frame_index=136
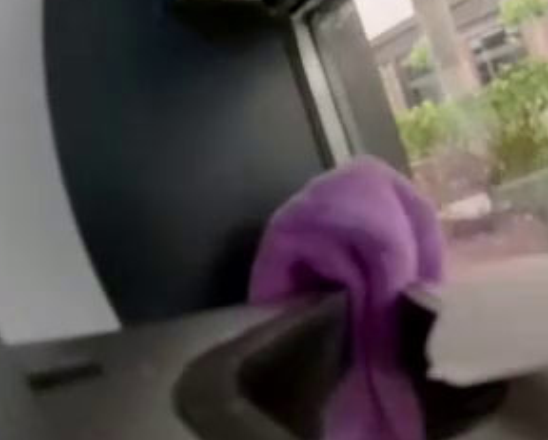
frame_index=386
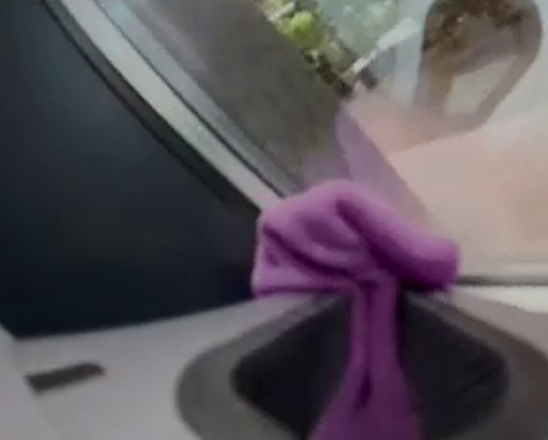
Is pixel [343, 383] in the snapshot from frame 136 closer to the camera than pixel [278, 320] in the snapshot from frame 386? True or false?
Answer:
False.
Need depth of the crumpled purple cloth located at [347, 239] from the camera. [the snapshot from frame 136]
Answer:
10.4 cm.
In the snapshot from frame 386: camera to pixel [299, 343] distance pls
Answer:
8.9 cm.
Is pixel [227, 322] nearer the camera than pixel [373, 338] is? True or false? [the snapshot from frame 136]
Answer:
True.
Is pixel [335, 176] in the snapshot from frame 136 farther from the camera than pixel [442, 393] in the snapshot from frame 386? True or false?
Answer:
True.
